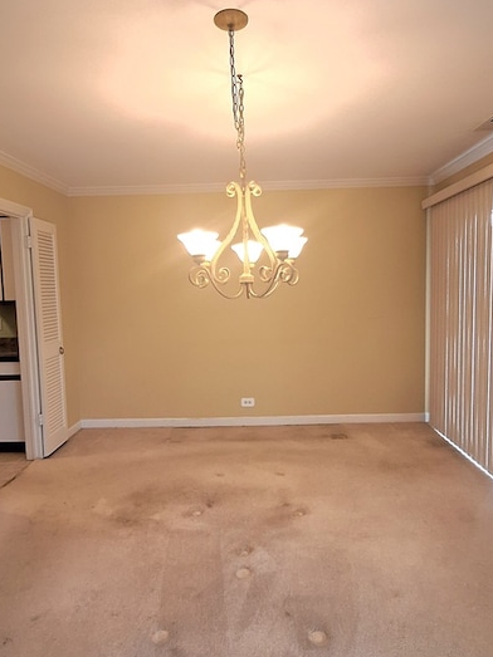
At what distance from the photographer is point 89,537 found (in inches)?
105

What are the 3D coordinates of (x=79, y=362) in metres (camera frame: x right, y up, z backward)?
(-1.79, -0.36, -4.69)

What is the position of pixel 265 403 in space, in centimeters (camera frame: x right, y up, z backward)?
(21, -80, -468)

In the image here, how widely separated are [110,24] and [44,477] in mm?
3201

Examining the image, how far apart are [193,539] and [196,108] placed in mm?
2541

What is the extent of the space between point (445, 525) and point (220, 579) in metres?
1.42

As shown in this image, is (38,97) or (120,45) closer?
(120,45)

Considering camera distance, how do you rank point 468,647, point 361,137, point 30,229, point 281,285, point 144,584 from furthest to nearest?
point 281,285, point 30,229, point 361,137, point 144,584, point 468,647

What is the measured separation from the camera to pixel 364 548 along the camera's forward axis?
247 cm

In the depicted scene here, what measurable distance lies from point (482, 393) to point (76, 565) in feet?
10.0

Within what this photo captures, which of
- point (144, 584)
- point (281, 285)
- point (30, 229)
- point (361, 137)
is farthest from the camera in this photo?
point (281, 285)

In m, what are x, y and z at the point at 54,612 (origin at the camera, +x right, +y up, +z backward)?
(-0.89, -1.31, -2.04)

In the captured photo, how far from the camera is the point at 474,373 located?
352 centimetres

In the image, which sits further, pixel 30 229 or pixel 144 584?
pixel 30 229

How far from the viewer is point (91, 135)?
2.98 m

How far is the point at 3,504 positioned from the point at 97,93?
2780 millimetres

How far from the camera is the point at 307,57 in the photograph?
1999 millimetres

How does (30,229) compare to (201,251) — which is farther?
(30,229)

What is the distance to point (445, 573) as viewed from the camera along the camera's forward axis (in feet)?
7.35

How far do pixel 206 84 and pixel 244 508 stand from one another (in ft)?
8.42

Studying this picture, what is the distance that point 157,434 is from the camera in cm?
450

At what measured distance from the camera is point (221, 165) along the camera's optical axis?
381 cm

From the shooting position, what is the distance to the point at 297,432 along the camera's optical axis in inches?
174
